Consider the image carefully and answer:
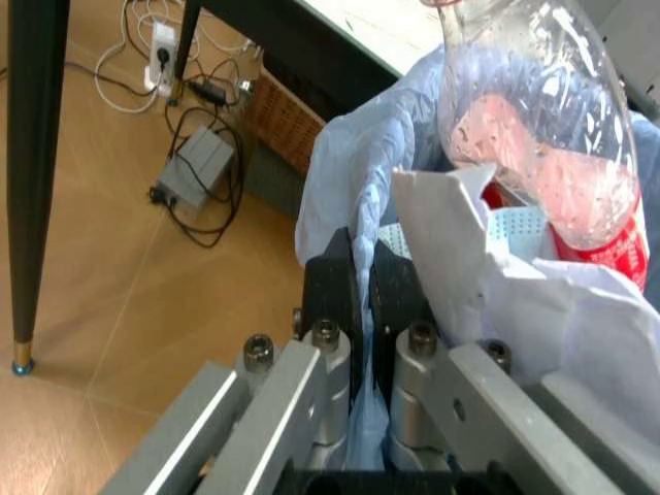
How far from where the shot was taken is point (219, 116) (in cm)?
123.9

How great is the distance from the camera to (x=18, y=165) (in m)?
0.408

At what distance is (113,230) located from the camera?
0.875 m

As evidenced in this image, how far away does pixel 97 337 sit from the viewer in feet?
2.474

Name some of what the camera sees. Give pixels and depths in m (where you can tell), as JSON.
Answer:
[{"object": "trash bin", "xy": [345, 174]}, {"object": "floor", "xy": [114, 298], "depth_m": 0.805}, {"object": "clear bottle", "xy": [536, 125]}]

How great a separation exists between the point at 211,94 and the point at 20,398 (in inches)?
35.54

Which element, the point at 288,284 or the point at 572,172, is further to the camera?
the point at 288,284

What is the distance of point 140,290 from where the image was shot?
843mm

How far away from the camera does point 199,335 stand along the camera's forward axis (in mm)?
863

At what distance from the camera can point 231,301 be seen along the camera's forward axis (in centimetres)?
94.7

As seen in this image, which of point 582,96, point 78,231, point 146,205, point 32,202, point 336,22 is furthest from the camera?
point 146,205

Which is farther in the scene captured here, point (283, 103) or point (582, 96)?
point (283, 103)

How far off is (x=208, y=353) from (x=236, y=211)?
14.70 inches

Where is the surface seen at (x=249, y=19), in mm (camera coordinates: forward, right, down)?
(265, -63, -137)

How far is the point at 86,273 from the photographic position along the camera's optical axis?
0.800 metres

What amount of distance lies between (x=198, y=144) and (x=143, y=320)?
0.469m

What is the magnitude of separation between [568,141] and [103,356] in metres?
0.886

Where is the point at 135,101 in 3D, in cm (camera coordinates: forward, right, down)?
(109.2, -63.2, -36.4)
